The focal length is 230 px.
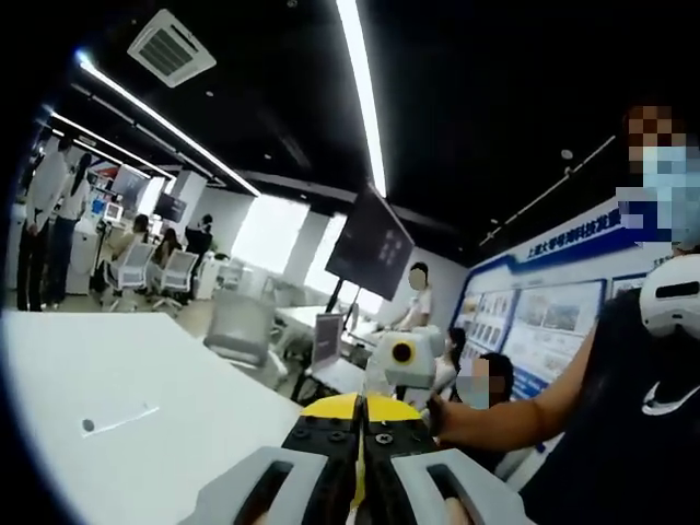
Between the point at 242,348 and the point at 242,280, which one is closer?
the point at 242,348

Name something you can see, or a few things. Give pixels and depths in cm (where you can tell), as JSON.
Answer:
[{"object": "white table", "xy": [131, 405]}, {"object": "dark monitor", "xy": [373, 246], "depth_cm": 91.4}]

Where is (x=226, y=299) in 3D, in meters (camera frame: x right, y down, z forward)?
(-0.915, 0.088, 1.375)

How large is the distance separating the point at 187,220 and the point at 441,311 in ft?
21.779

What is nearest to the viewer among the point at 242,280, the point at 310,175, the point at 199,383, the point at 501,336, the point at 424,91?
the point at 199,383

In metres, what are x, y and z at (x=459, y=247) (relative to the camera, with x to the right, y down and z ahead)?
(1.879, -0.737, 4.140)

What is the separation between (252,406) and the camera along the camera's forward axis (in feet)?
2.077

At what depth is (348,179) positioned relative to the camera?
143.26 inches

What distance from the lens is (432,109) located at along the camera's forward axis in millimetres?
1530

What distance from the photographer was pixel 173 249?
223.2cm

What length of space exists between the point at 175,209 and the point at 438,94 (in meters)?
3.614

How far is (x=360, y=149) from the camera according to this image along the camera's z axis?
2.684 metres

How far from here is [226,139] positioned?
9.730ft

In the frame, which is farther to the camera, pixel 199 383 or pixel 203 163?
pixel 203 163

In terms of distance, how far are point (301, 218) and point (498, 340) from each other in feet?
15.104

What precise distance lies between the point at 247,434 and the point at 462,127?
2.489 metres

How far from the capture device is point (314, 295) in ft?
14.666

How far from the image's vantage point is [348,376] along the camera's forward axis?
98.4cm
